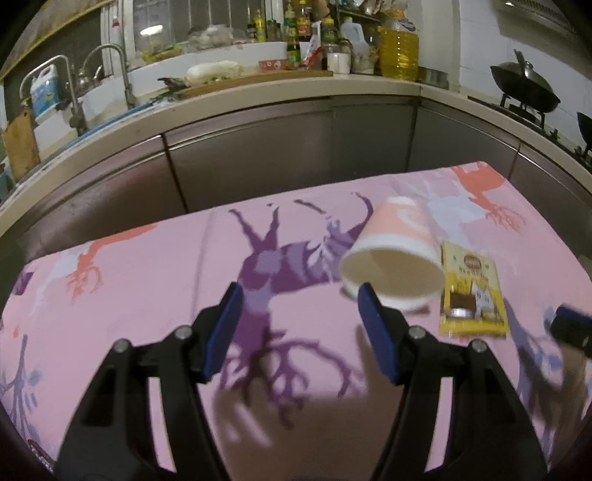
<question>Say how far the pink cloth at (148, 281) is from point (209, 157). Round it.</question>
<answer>28 centimeters</answer>
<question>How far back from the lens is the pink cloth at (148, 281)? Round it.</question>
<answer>20 centimeters</answer>
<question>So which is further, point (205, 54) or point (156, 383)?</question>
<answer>point (205, 54)</answer>
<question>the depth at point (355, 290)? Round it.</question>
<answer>17 centimeters</answer>
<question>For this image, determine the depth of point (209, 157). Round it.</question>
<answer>40 centimeters</answer>
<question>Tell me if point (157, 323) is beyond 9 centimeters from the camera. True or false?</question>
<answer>true</answer>
